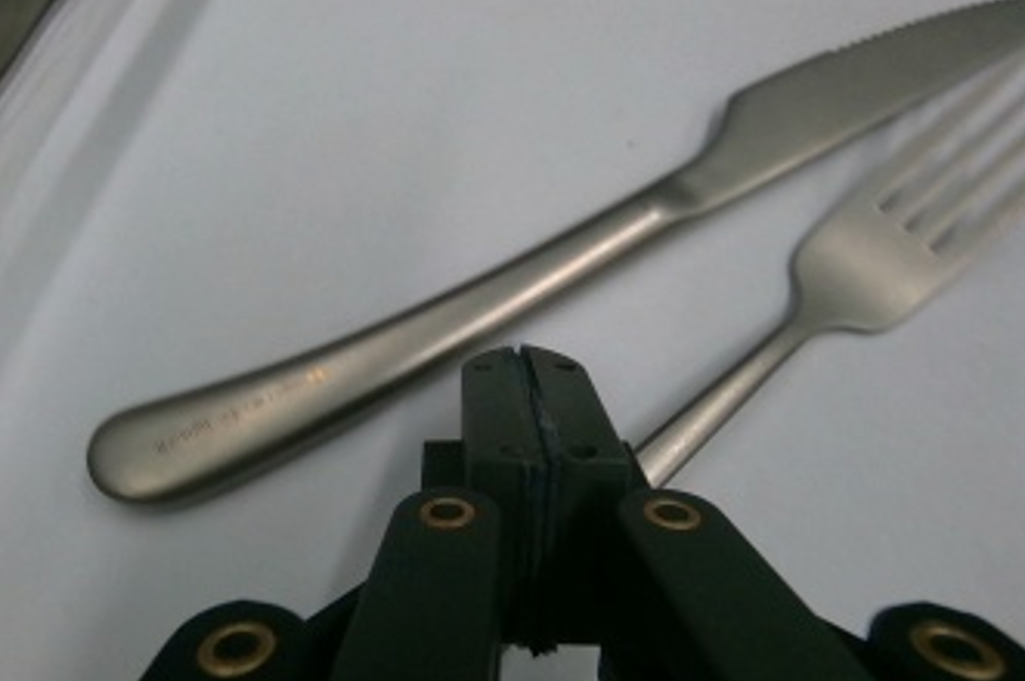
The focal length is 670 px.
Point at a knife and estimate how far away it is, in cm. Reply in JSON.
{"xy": [190, 444], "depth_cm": 10.9}
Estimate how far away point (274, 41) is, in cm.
15.1
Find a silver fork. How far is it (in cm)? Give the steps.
Pixel: (908, 230)
Opposite edges: (819, 223), (911, 315)
Span in pixels = √((911 − 819)² + (315 − 223)²) = 130 px
Real span ≈ 2.4 cm
Depth = focal length × real span ÷ span in pixels = 670 × 2.4 ÷ 130 = 12.4 cm
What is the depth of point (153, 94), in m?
0.144
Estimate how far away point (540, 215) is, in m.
0.133
